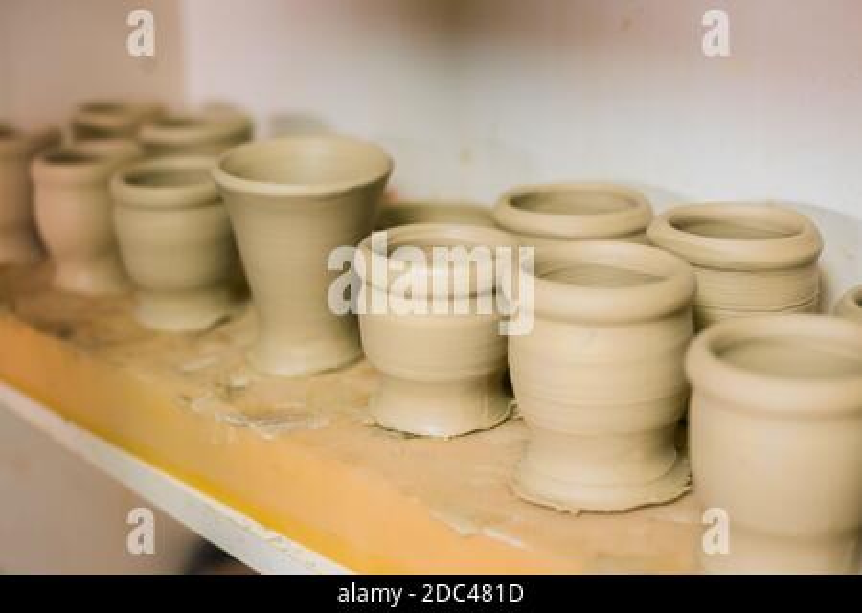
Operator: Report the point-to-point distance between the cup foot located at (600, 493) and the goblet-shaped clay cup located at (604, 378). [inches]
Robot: 2.0 inches
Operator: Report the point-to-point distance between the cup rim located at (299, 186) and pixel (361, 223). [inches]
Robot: 1.8 inches
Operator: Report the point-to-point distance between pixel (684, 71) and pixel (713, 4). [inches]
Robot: 1.4 inches
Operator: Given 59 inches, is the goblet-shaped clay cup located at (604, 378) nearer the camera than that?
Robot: Yes
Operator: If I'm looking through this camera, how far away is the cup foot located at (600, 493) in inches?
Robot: 26.5 inches
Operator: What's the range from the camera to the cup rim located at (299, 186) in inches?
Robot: 29.5 inches
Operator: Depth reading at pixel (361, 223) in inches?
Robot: 30.9 inches
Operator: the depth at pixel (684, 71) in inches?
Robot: 31.1 inches
